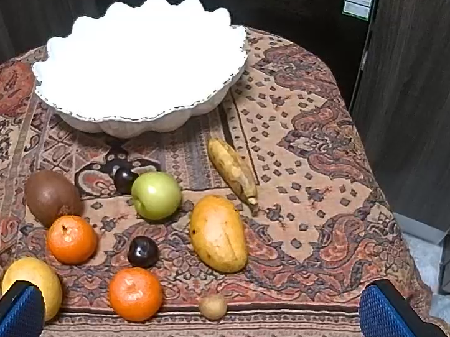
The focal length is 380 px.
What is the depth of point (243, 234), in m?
0.34
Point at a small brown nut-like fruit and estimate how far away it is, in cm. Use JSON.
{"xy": [213, 307], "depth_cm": 30.2}
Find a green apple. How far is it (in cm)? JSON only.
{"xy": [156, 194], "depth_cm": 36.2}
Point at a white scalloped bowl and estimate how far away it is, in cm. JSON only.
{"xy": [143, 78], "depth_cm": 52.8}
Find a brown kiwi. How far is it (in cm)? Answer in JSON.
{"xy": [51, 196], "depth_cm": 35.8}
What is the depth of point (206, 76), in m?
0.52
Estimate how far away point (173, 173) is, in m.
0.42
